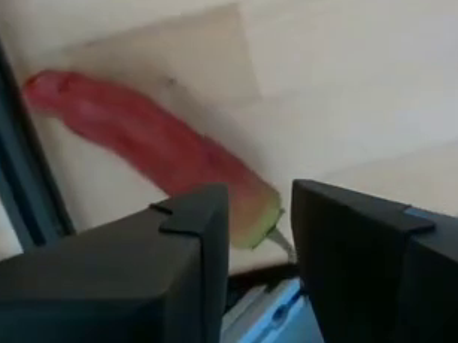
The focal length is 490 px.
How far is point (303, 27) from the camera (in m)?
0.223
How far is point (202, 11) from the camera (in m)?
0.218
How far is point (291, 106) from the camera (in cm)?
23.7
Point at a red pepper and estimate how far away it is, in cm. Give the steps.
Position in the image: (152, 140)
Edge pixels: (150, 181), (188, 125)
Size in pixels = sqrt((188 - 150)^2 + (181 - 125)^2) = 68 px
Physical size: about 3.2 cm
Distance = focal length * physical size / size in pixels = 490 * 3.2 / 68 = 23.1 cm
